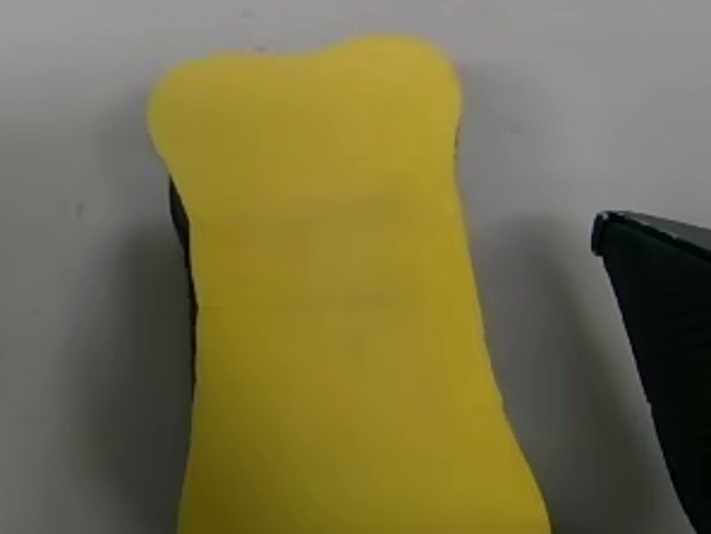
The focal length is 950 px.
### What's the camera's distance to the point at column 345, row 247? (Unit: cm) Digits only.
10.5

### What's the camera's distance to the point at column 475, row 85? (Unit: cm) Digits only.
13.3

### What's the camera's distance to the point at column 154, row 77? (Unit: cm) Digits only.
13.1

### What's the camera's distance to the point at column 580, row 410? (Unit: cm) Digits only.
11.3

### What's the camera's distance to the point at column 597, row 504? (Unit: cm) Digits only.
10.8

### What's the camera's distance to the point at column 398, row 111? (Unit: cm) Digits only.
11.4

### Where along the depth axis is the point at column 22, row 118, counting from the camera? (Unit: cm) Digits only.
12.6

